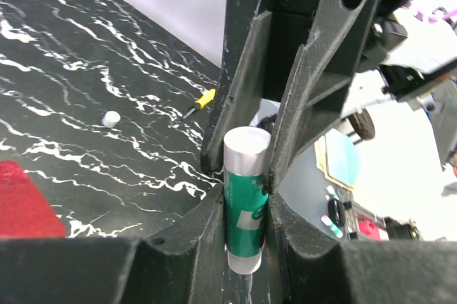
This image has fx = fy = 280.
Which is at a greater distance from the camera, the small white cylinder at 111,118 or the green glue stick?
A: the green glue stick
B: the small white cylinder

B: the small white cylinder

Looking at the green glue stick, how wide is it?

1.8 cm

distance from the small white cylinder at 111,118 to the green glue stick at 247,139?
A: 40.1 cm
B: 118.5 cm
C: 57.6 cm
D: 82.6 cm

A: 40.1 cm

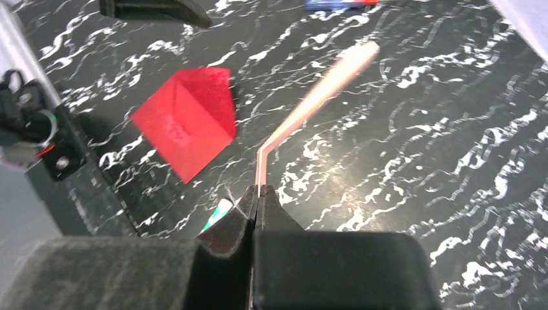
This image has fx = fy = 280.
Looking at the red envelope, how wide is it?
A: 35.8 cm
B: 17.3 cm
C: 74.3 cm

B: 17.3 cm

